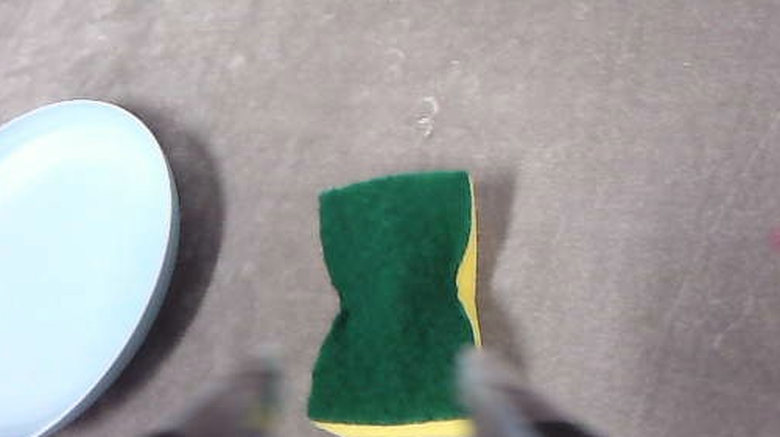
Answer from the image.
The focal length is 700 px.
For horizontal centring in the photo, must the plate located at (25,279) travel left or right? right
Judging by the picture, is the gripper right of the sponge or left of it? left
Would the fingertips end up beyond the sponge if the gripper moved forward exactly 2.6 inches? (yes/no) no
